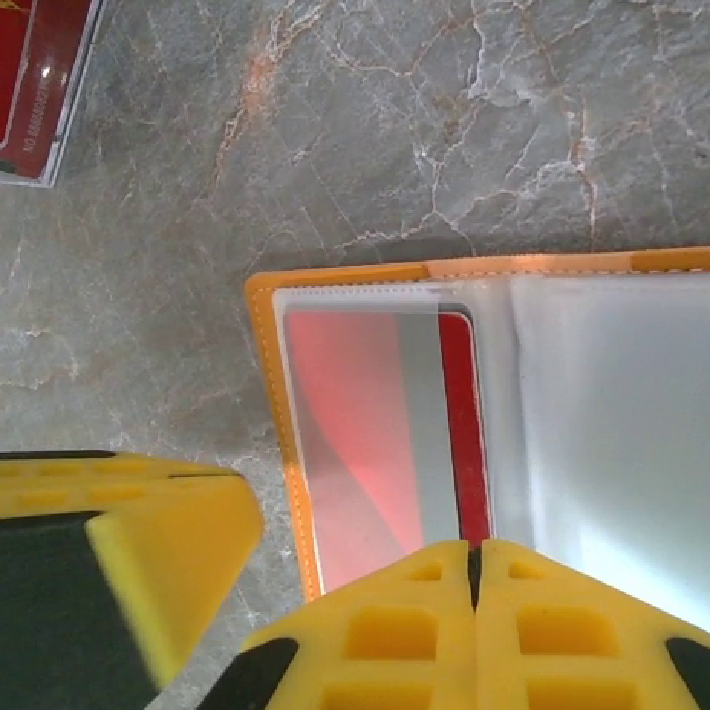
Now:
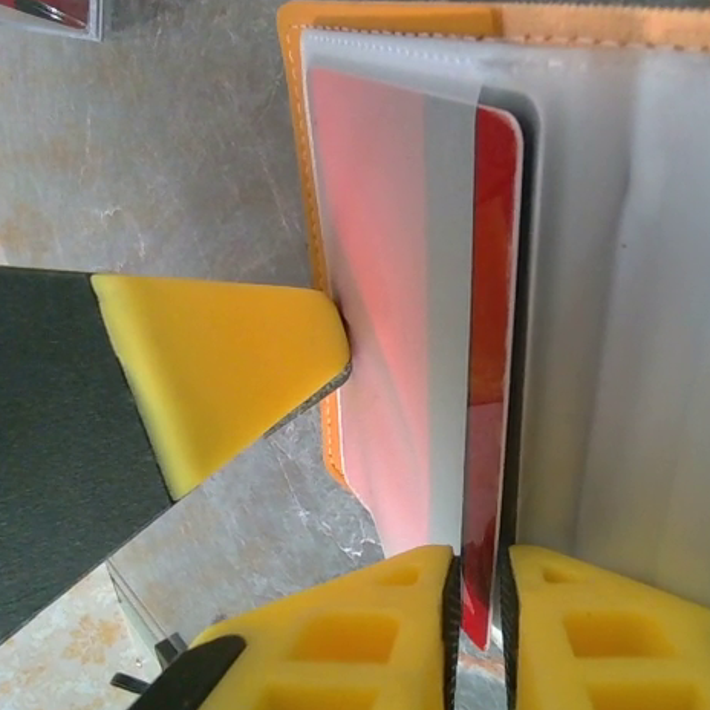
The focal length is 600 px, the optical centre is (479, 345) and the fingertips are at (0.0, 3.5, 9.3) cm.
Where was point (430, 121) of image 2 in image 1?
[402, 327]
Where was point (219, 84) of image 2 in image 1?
[194, 248]
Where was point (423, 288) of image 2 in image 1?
[406, 432]
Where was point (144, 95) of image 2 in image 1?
[101, 241]
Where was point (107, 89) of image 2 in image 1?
[52, 228]
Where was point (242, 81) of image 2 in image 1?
[219, 250]
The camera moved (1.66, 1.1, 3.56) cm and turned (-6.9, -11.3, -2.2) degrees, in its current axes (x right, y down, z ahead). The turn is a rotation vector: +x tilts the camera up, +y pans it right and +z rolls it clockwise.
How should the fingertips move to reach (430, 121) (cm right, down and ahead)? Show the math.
Match in image 1: (402, 327)
Lens distortion: small
Without the rotation = (402, 327) rotated by (6.9, 11.3, 2.2) degrees = (523, 253)
Shift in y = 253 − 121 = 132 px
Pixels from centre = 253 − 345 = -92 px
Depth = (focal length × move down − pixels from centre × move ahead) ÷ shift = (600 × 1.1 − (-92) × 3.56) ÷ 132 = (660 − (-327.52)) ÷ 132 = 987.52 ÷ 132 = 7.5 cm
Right of the camera = (x − centre x) × depth ÷ focal length = (430 − 479) × 7.5 ÷ 600 = -0.6 cm
Down from the camera = (y − centre y) × depth ÷ focal length = (121 − 345) × 7.5 ÷ 600 = -2.8 cm
From the fingertips = (right, down, depth) − fingertips = (-0.6, -2.8, 7.5) − (0.0, 3.5, 9.3) = (-0.6, -6.3, -1.8) cm
Is that point where the fingertips would close? no
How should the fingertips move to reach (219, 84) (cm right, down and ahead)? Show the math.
Match in image 1: (194, 248)
Lens distortion: small
Without the rotation = (194, 248) rotated by (6.9, 11.3, 2.2) degrees = (328, 173)
Shift in x = 328 − 219 = 109 px
Pixels from centre = 328 − 479 = -151 px
Depth = (focal length × move right − pixels from centre × move ahead) ÷ shift = (600 × 1.66 − (-151) × 3.56) ÷ 109 = (996 − (-537.56)) ÷ 109 = 1533.56 ÷ 109 = 14.1 cm
Right of the camera = (x − centre x) × depth ÷ focal length = (219 − 479) × 14.1 ÷ 600 = -6.1 cm
Down from the camera = (y − centre y) × depth ÷ focal length = (84 − 345) × 14.1 ÷ 600 = -6.1 cm
From the fingertips = (right, down, depth) − fingertips = (-6.1, -6.1, 14.1) − (0.0, 3.5, 9.3) = (-6.1, -9.6, 4.8) cm
Is that point where the fingertips would close? no
